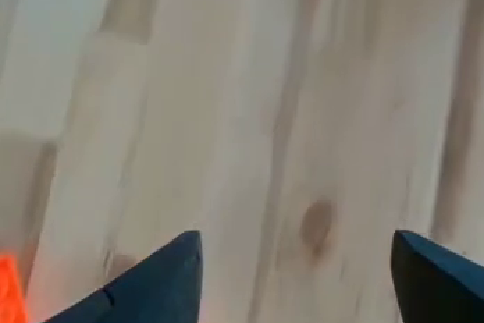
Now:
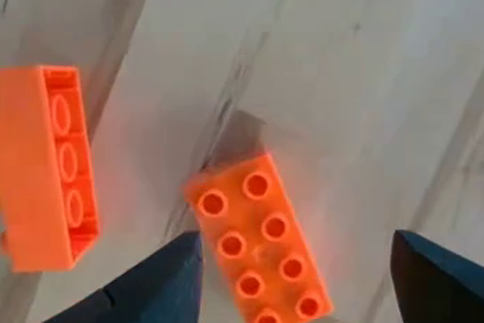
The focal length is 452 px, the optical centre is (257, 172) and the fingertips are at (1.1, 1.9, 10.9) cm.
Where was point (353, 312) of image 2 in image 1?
out of view
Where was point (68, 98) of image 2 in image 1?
[4, 276]
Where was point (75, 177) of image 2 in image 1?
out of view
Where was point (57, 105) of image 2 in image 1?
out of view
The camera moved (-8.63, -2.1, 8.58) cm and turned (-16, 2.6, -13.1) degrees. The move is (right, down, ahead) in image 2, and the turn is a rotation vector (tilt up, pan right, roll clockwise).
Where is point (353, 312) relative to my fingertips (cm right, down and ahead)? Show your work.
In image 1: out of view, so can't triangulate
Depth by eye ~ 18.8 cm
Right of the camera = (x - centre x) * depth / focal length = (353 - 257) * 18.8 / 452 = 4.0 cm
Down from the camera = (y - centre y) * depth / focal length = (312 - 172) * 18.8 / 452 = 5.8 cm
Offset = (right, down, depth) - fingertips = (4.0, 5.8, 18.8) - (1.1, 1.9, 10.9) = (2.9, 3.9, 7.9) cm
Would the fingertips close on that exact spot? no
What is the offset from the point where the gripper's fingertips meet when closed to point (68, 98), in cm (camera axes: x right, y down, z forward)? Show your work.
In image 1: (4, 276)
Lens distortion: small
Without the rotation = (4, 276) rotated by (16, -2.6, 13.1) degrees = (-25, 87)
Shift in x = -25 - 68 = -93 px
Pixels from centre = -25 - 257 = -282 px
Depth = (focal length * move right - pixels from centre * move ahead) / shift = (452 * (-8.63) - (-282) * 8.58) / (-93) = (-3900.76 - (-2419.56)) / (-93) = -1481.2 / (-93) = 15.9 cm
Right of the camera = (x - centre x) * depth / focal length = (68 - 257) * 15.9 / 452 = -6.6 cm
Down from the camera = (y - centre y) * depth / focal length = (98 - 172) * 15.9 / 452 = -2.6 cm
Offset = (right, down, depth) - fingertips = (-6.6, -2.6, 15.9) - (1.1, 1.9, 10.9) = (-7.7, -4.5, 5.0) cm
Would the fingertips close on that exact spot? no
